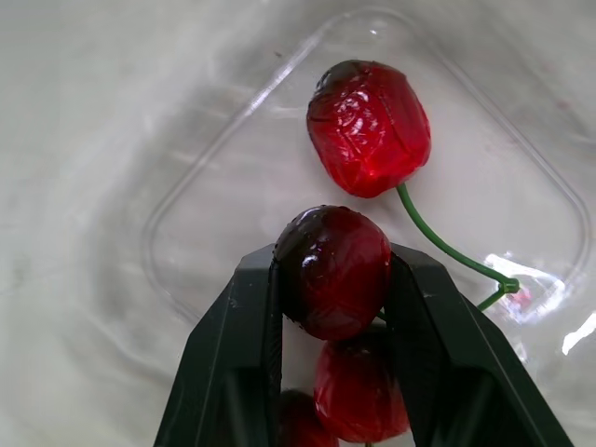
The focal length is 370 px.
I want to know how far the spot at (x=128, y=321) is from the camera. Give it in cm. Roughly is fine. Reply in plain English.
I'd say 10 cm.

Give the 3D distance separating the spot at (x=497, y=168) and the spot at (x=91, y=66). Give it in cm. Roughly is fine. Reply in plain English.
11 cm

Can you tell how far the spot at (x=11, y=228) is from the camera in cm? Roughly is fine. Reply in plain English.
Roughly 10 cm.

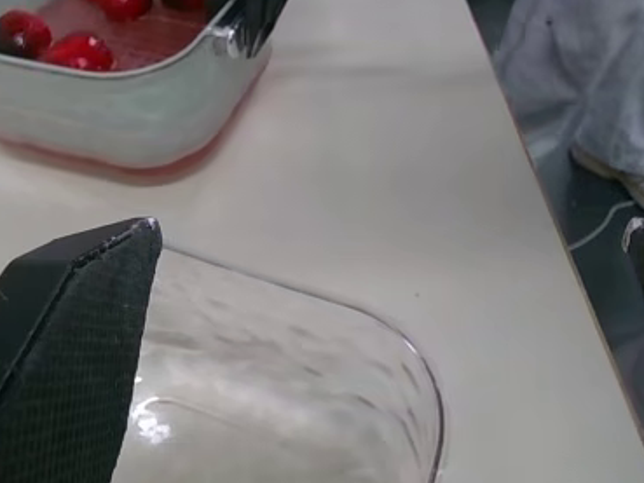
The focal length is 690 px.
I want to know how far the spot at (x=42, y=129) is from the camera. Give it in cm. Roughly is fine. Reply in plain English.
I'd say 35 cm.

Give the 3D distance separating the spot at (x=569, y=351) and the spot at (x=602, y=34). Give it in cm. Roughly is fine. Reply in plain English.
82 cm

Can you tell how far the spot at (x=37, y=469) is from the camera in cm? Roughly is fine. Reply in plain English.
Roughly 7 cm.

